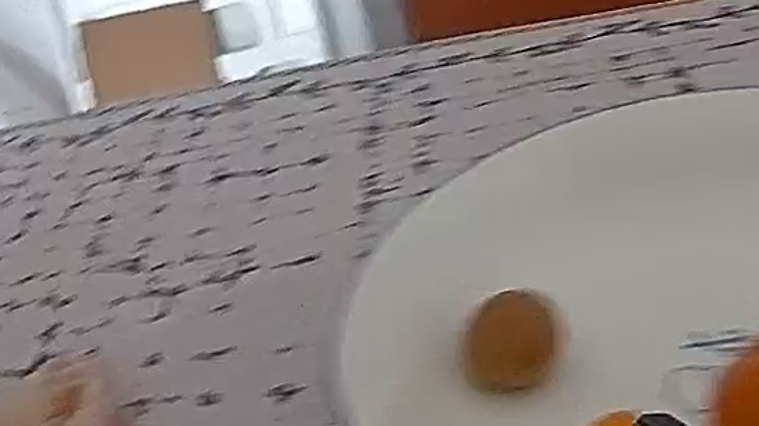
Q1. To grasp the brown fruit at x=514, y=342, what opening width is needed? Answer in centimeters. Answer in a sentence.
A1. To grasp the brown fruit at x=514, y=342, the gripper must open about 2.6 cm.

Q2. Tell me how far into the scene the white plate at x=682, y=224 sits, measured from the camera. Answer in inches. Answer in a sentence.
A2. Seen from the camera, the white plate at x=682, y=224 lies at a depth of 11.8 in.

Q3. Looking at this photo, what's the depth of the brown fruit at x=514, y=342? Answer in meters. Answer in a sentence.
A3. The range from the camera to the brown fruit at x=514, y=342 is 0.259 m.

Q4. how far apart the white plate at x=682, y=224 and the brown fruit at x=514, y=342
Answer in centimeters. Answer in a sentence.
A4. The white plate at x=682, y=224 and the brown fruit at x=514, y=342 are 8.0 cm apart.

